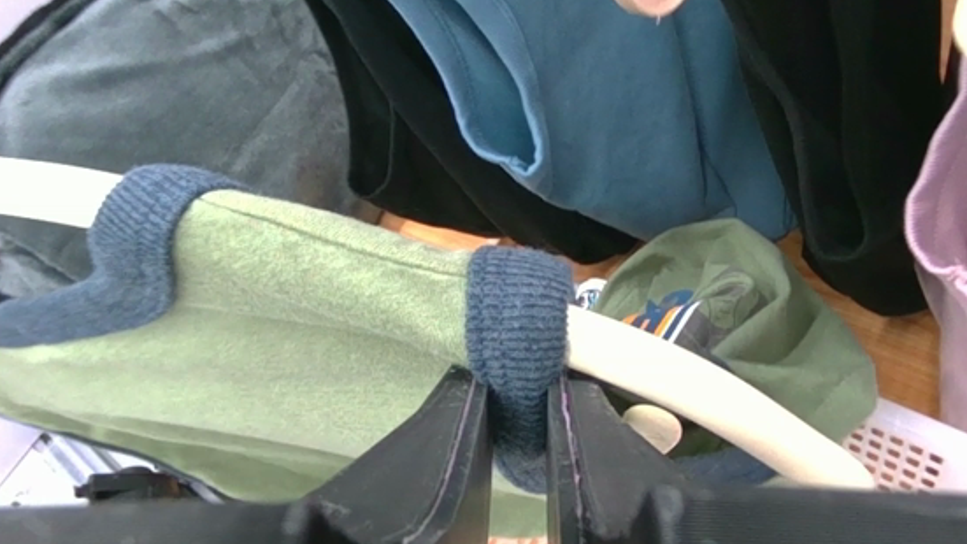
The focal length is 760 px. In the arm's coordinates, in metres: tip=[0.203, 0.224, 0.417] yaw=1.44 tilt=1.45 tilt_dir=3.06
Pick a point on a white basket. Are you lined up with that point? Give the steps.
White basket: pixel (922, 457)
Spot straight below the gripper: (512, 364)
Gap right in the image ≈ 0.110 m
Gap up in the image ≈ 0.070 m (measured in the arm's xy plane; from this camera angle, the point appears below the landing spot)
Image right, in the arm's axes = (cos(yaw), sin(yaw)) = (cos(1.44), sin(1.44)) = (0.130, 0.991)
Image up, in the arm's axes = (-sin(yaw), cos(yaw)) = (-0.991, 0.130)
Move = gap right × image right + gap up × image up = 0.110 × (0.130, 0.991) + 0.070 × (-0.991, 0.130) = (-0.055, 0.118) m
New position = tip + move = (0.203, 0.224) + (-0.055, 0.118) = (0.148, 0.342) m
Distance to move = √((-0.055)² + 0.118²) = 0.130 m
Lined up (within 0.02 m)? 0.130 ≥ 0.02, so no
